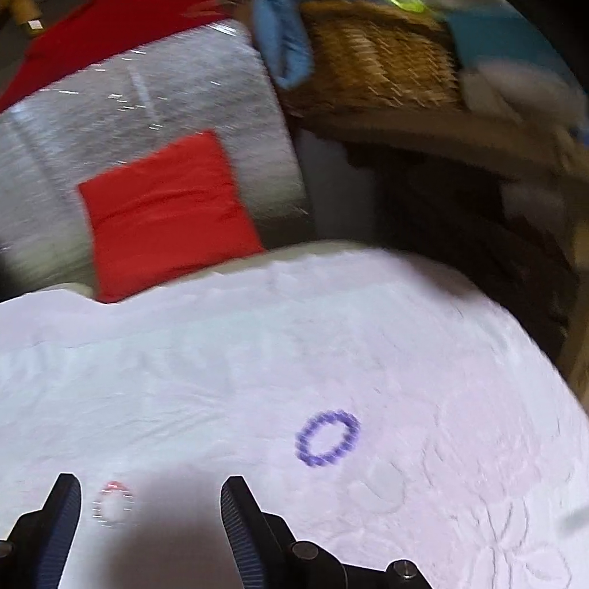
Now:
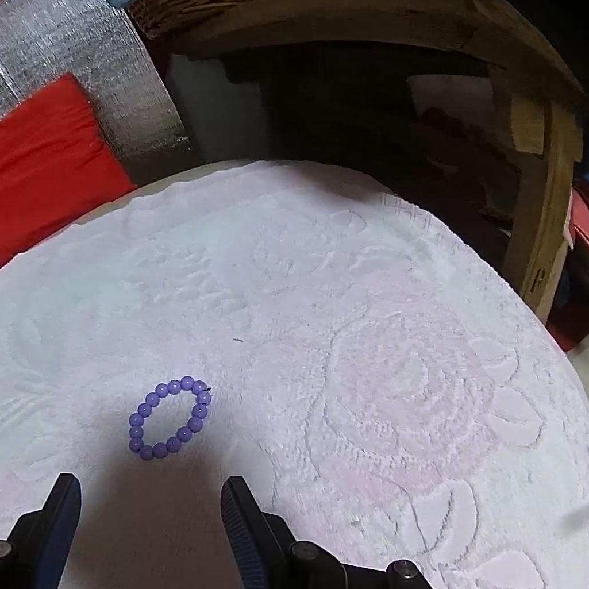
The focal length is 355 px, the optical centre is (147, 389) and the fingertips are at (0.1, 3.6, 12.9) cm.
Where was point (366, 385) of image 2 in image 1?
[461, 432]
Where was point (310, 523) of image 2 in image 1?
[425, 515]
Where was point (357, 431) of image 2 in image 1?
[455, 460]
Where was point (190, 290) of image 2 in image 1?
[338, 349]
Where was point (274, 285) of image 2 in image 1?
[401, 356]
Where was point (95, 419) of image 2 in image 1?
[268, 432]
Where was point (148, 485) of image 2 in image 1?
[313, 484]
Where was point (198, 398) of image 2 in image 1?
[350, 427]
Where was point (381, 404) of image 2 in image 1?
[470, 445]
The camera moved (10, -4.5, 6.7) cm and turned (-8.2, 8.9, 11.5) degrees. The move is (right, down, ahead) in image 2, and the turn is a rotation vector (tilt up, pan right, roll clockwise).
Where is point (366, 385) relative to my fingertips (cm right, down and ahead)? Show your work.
Same point in image 1: (461, 432)
Lens distortion: too large to triangulate
Estimated depth ≈ 18.5 cm
Right of the camera ≈ 13.2 cm
Down from the camera ≈ -0.2 cm
From the fingertips = (right, down, depth) - fingertips = (13.2, -0.2, 18.5) - (0.1, 3.6, 12.9) = (13.1, -3.8, 5.6) cm
Between the fingers? no
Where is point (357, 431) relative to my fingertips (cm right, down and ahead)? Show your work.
Same point in image 1: (455, 460)
Lens distortion: noticeable, but triangulation still works here
Corrected for the turn = (455, 460) rotated by (8.2, -8.9, -11.5) degrees = (370, 354)
Shift in y = 354 - 431 = -77 px
Pixels from centre = 354 - 389 = -35 px
Depth = (focal length · move down - pixels from centre · move ahead) / shift = (355 · (-4.5) - (-35) · 6.7) / (-77) = (-1597.5 - (-234.5)) / (-77) = -1363 / (-77) = 17.7 cm
Right of the camera ≈ 12.1 cm
Down from the camera ≈ 2.4 cm
From the fingertips = (right, down, depth) - fingertips = (12.1, 2.4, 17.7) - (0.1, 3.6, 12.9) = (12.0, -1.2, 4.8) cm
Between the fingers? no
